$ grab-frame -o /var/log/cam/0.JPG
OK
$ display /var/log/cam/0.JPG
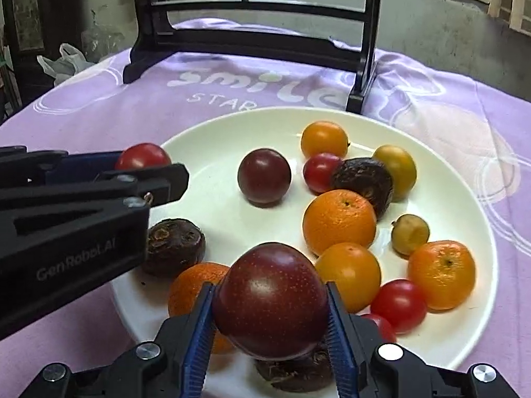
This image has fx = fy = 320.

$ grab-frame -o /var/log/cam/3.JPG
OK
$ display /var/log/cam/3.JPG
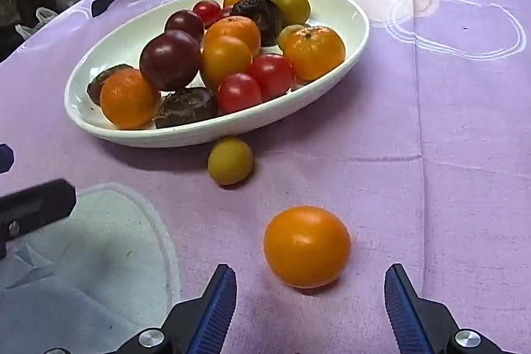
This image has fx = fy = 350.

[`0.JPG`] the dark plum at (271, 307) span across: 3.8 centimeters.
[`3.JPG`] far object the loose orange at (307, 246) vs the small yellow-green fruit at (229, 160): The small yellow-green fruit.
